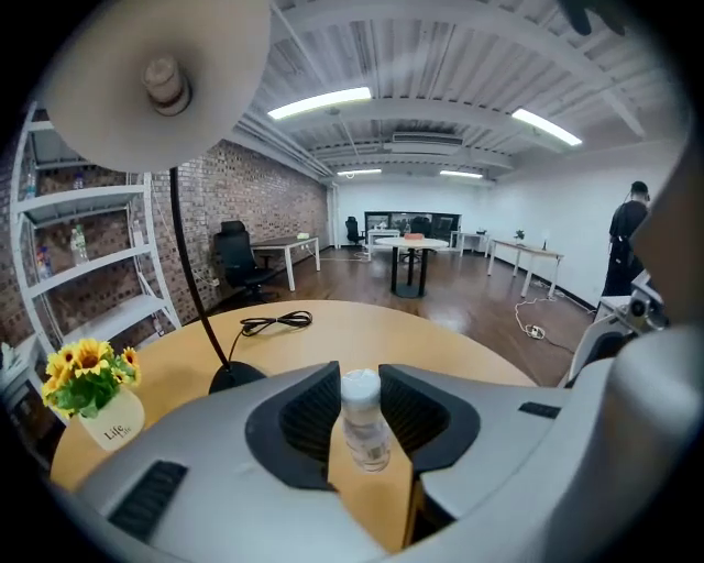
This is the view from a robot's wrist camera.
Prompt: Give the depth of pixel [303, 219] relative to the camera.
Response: Roughly 4.242m from the viewpoint.

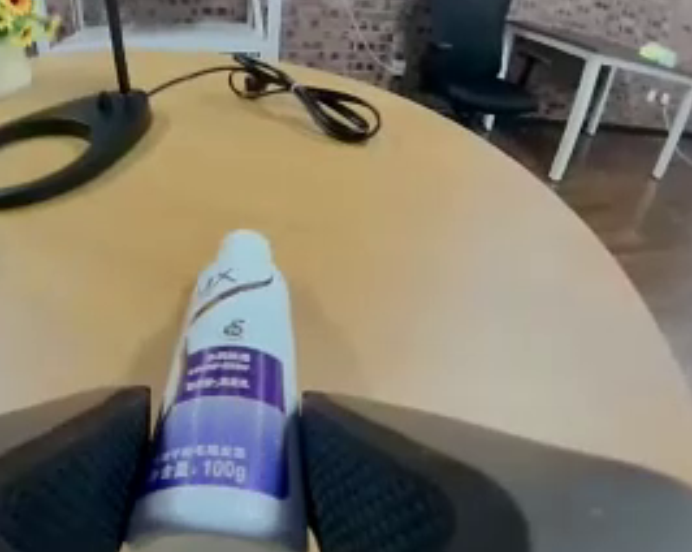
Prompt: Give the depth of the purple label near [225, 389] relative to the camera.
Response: Roughly 0.101m from the viewpoint.

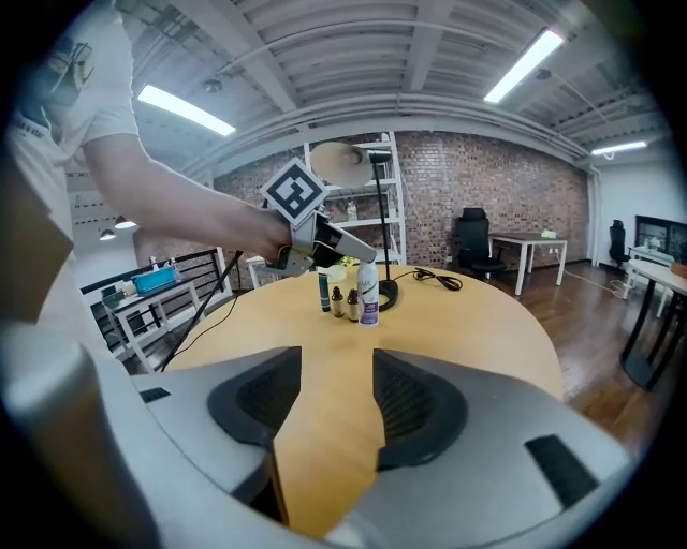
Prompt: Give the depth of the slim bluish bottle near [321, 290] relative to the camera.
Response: Roughly 0.445m from the viewpoint.

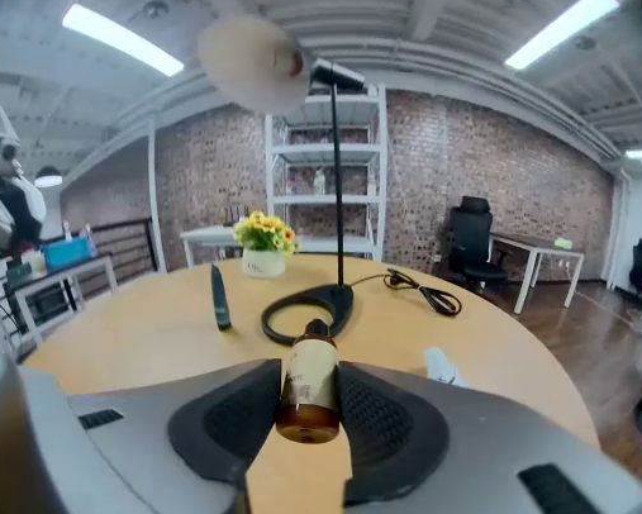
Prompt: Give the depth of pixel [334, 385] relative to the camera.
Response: Roughly 0.095m from the viewpoint.

